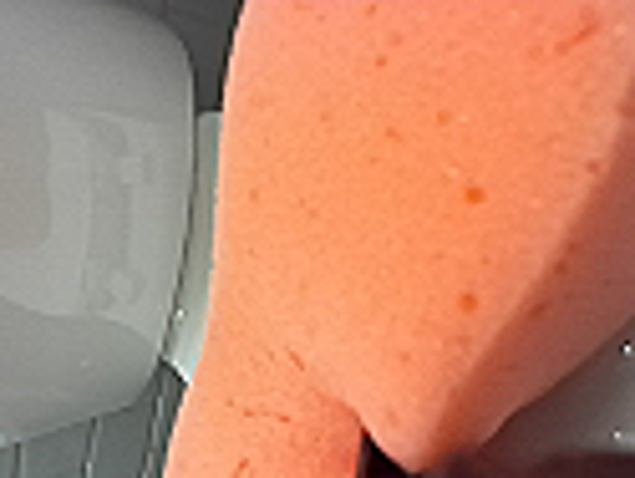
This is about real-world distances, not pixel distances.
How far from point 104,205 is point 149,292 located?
3.00 inches

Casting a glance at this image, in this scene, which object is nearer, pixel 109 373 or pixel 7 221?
pixel 7 221

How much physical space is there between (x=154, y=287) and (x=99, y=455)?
40.3cm

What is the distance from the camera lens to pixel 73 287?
12.26 inches

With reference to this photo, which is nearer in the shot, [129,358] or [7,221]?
[7,221]

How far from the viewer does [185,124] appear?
34.2cm

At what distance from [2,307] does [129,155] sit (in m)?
0.130

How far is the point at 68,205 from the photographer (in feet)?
0.972

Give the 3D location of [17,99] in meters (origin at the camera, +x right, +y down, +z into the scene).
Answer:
(-0.184, -0.086, 0.274)

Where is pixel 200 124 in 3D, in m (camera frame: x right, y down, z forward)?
(-0.094, -0.092, 0.358)

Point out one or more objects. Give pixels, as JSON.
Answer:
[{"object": "sponge", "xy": [444, 216]}]

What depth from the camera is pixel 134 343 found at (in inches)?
14.01

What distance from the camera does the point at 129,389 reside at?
0.389 meters

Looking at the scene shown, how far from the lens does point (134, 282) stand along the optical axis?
1.101 ft

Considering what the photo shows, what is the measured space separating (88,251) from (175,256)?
62mm

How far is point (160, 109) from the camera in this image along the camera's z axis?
0.331 metres

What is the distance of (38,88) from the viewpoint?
0.282m
